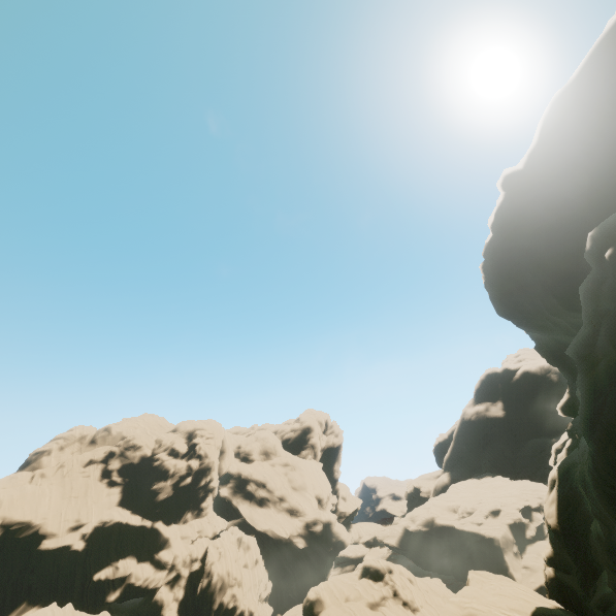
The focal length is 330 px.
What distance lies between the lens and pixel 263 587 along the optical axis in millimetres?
58396

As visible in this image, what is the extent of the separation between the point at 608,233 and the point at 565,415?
3988 cm

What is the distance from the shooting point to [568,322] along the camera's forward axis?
107 ft

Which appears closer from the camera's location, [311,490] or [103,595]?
[103,595]

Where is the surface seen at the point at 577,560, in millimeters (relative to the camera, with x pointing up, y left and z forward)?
(-18960, -20206, 23888)

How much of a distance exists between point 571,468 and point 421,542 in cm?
5052

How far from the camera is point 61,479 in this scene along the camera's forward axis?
5506 centimetres

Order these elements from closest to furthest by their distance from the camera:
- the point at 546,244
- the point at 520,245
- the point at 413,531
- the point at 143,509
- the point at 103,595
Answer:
the point at 546,244 < the point at 520,245 < the point at 103,595 < the point at 143,509 < the point at 413,531

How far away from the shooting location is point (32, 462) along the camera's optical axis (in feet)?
189

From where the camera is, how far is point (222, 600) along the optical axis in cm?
4941

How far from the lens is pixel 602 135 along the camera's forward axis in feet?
80.8

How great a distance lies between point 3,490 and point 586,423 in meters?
72.5

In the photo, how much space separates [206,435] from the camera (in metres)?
66.8

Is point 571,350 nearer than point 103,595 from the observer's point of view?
Yes

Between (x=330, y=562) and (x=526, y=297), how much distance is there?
230 feet

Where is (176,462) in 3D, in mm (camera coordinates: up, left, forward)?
(-28171, 23682, 60044)

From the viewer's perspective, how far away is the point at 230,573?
5159 centimetres

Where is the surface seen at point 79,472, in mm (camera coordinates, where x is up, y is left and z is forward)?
(-28397, 39260, 57493)

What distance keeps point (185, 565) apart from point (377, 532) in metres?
45.2

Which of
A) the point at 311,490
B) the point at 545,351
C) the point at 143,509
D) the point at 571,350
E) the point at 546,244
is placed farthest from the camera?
the point at 311,490

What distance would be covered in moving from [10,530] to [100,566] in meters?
12.8

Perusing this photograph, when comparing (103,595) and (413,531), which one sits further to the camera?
(413,531)

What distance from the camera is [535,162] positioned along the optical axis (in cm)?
3127
